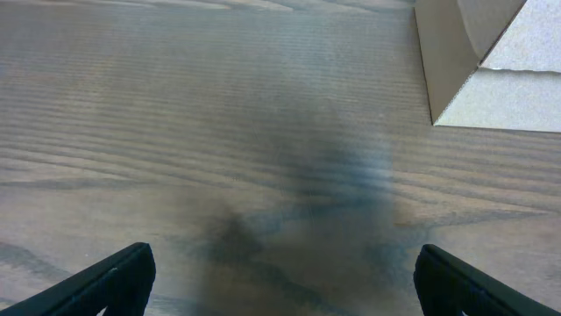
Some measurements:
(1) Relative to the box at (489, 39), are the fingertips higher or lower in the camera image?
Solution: The fingertips are lower in the camera image.
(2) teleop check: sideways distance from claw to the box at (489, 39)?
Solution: For the box at (489, 39): 10.3cm right.
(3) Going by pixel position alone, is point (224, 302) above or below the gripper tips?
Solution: In the image, point (224, 302) is below the gripper tips.
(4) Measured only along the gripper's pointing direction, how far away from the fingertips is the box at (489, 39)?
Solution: About 8.0cm along the axis.
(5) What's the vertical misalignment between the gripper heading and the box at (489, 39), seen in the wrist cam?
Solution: Moving 6.4cm up aligns it.
